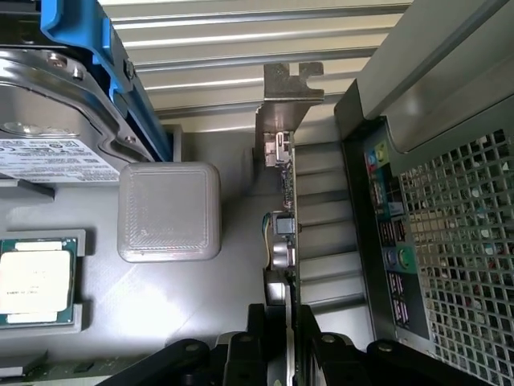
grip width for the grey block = 1.2 in.
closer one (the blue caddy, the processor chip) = The blue caddy.
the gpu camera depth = 5.3 in.
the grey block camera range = 3.5 in.
